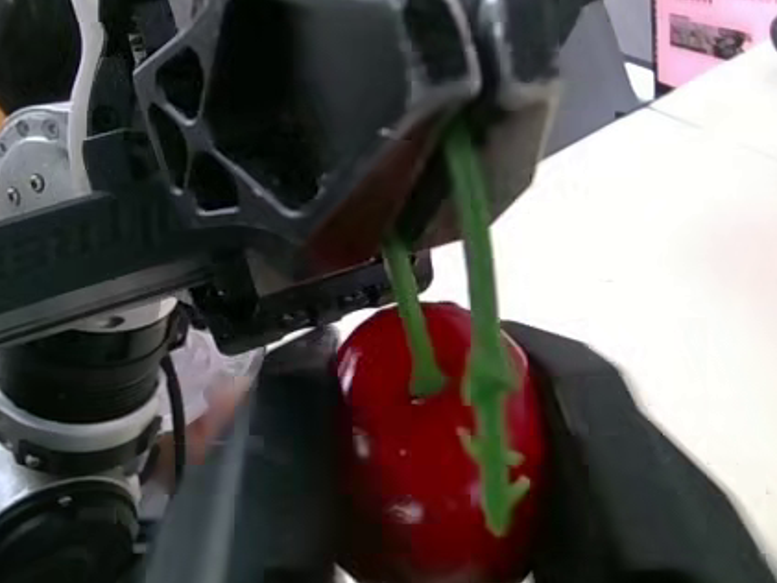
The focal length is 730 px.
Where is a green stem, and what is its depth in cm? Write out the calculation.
Position in the image: (429, 379)
Edges: (398, 239), (429, 393)
Apparent size = sqrt((429 - 398)^2 + (393 - 239)^2) = 157 px
True size: about 1.5 cm
Depth = focal length * true size / apparent size = 730 * 1.5 / 157 = 7.0 cm
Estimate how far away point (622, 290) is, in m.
0.446
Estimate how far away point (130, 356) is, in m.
0.255
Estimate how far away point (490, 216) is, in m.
0.063
